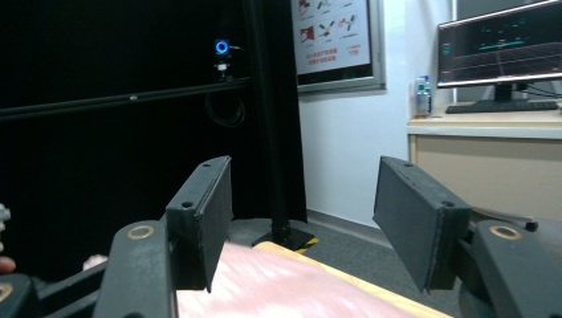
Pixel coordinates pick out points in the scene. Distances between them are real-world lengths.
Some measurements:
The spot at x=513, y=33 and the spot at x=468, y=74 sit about 0.25 meters from each other.
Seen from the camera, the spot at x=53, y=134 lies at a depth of 1.10 meters.
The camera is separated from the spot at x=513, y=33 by 1.38 meters.
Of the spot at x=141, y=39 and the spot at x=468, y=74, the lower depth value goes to the spot at x=141, y=39.
